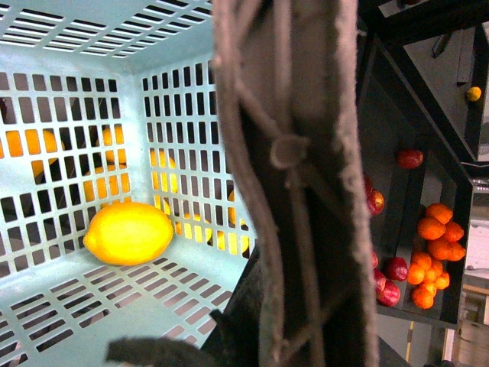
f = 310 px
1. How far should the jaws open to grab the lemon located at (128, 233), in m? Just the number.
0.080
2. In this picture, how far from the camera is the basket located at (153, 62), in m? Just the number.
0.292
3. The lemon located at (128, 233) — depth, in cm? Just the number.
29.0
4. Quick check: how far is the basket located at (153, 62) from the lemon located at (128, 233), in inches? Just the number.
6.5
